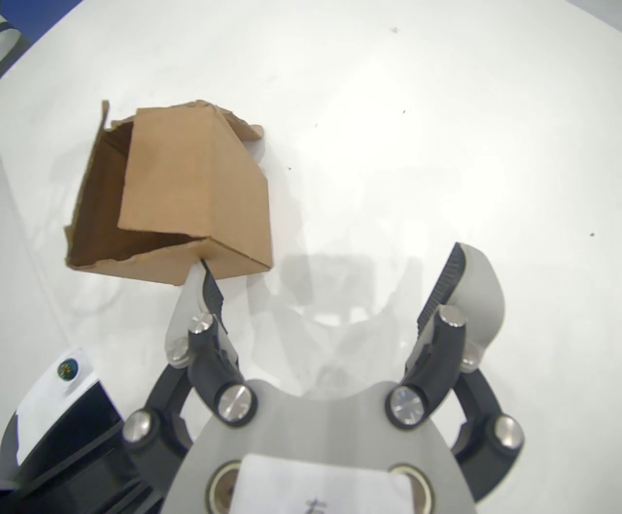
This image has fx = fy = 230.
From point x=115, y=63, how far is point x=267, y=189? Report lengths in mm. Roughly is fine.
Close to 295 mm.
point x=257, y=209 vs point x=362, y=47, which is further away
Looks like point x=362, y=47.
Please estimate how far point x=362, y=47 lies from point x=123, y=40. Report lengths in mm. Roughly is fine.
320 mm
What's the range from the camera to point x=362, y=161? Report lengths in mm. Roughly is fine.
I'd estimate 195 mm.
Could you figure out which of point x=123, y=40 and point x=267, y=189 is farther away?
That would be point x=123, y=40.
Compute the depth of point x=275, y=92 in camera coordinates. Report lengths in mm. Roughly is fine.
Close to 226 mm.
